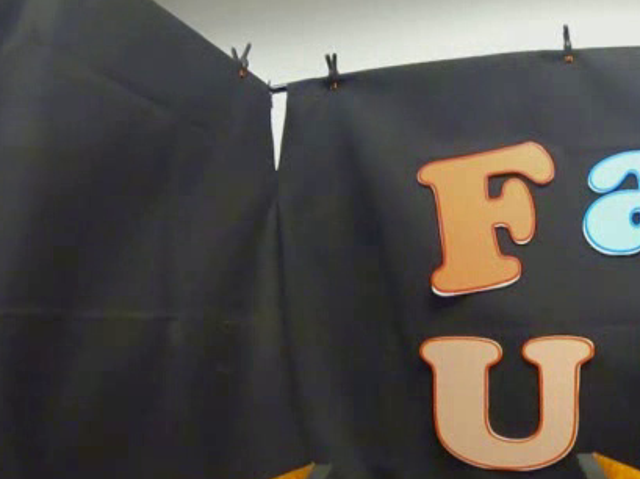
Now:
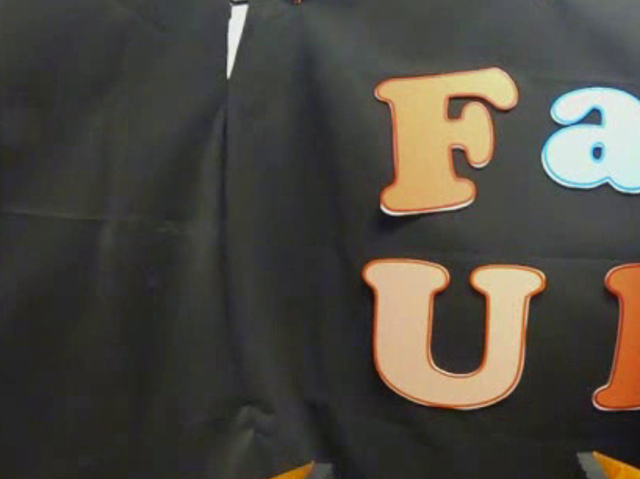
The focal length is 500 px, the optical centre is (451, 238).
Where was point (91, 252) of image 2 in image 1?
[155, 341]
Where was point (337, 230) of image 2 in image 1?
[392, 313]
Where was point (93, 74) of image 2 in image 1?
[142, 180]
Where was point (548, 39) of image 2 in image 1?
[578, 107]
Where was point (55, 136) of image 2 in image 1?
[112, 239]
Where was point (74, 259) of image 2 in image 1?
[139, 347]
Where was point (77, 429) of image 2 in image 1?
out of view
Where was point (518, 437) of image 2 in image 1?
out of view
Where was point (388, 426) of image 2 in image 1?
out of view
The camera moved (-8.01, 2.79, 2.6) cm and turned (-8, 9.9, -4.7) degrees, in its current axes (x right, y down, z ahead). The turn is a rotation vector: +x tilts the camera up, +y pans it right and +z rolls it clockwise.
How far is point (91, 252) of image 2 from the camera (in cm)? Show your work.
In image 1: (155, 341)
Lens distortion: too large to triangulate
Estimated depth ≈ 58.4 cm
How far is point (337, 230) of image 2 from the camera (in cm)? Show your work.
In image 1: (392, 313)
Lens distortion: too large to triangulate
Estimated depth ≈ 100.1 cm
